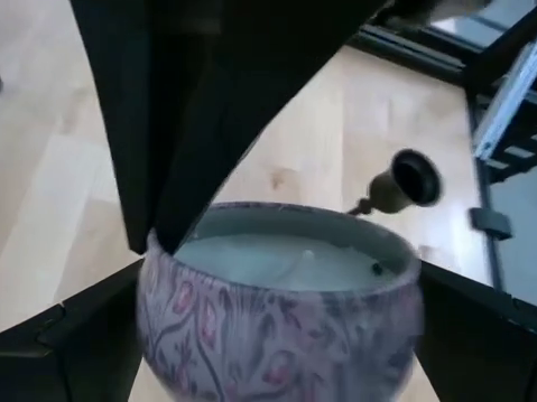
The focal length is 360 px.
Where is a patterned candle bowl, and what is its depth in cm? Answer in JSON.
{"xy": [249, 340], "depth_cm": 6.0}
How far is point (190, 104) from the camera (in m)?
0.06
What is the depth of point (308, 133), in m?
0.39
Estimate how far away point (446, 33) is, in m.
0.51
